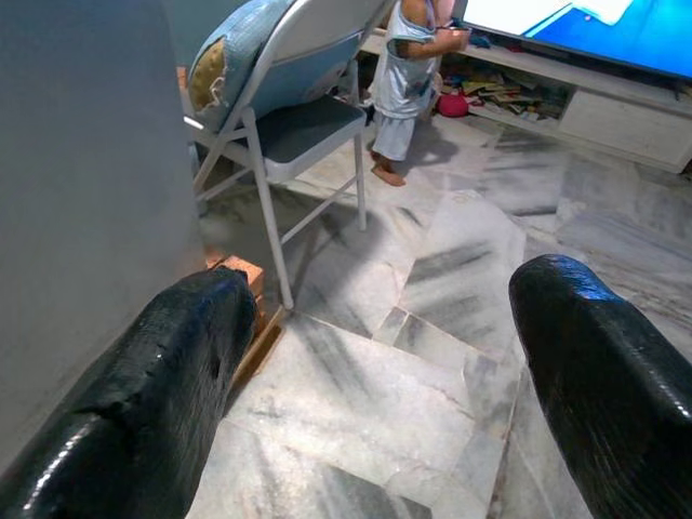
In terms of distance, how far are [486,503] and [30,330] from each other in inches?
32.31

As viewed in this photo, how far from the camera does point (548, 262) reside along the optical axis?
0.093 metres

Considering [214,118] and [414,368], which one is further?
[414,368]

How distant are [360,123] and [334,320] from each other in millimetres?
501

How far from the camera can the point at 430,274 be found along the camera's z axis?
1.273 metres

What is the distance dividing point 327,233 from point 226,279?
126.1 centimetres

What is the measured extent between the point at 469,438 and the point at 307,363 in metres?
0.387

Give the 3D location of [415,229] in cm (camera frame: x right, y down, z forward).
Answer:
(22.6, -8.4, 141.6)

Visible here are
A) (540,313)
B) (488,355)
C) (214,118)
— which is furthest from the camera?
(488,355)

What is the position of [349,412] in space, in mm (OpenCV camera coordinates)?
(8, 335, 931)

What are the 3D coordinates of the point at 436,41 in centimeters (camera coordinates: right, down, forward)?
(27.4, -65.0, 131.6)

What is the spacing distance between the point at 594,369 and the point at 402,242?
1.301 meters

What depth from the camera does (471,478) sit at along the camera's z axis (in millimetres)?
869

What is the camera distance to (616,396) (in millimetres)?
64

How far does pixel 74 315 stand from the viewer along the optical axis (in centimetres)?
55.9

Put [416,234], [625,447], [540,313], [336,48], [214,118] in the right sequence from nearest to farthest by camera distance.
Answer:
[625,447], [540,313], [214,118], [336,48], [416,234]

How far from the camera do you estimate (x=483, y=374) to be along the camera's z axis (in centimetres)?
104.7

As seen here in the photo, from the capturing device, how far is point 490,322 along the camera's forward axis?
3.838 ft

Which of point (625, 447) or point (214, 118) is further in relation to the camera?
point (214, 118)

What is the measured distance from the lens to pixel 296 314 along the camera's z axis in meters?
1.101

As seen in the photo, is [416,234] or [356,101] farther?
[416,234]

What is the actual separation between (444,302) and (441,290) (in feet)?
0.139

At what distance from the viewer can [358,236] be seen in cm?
135.6
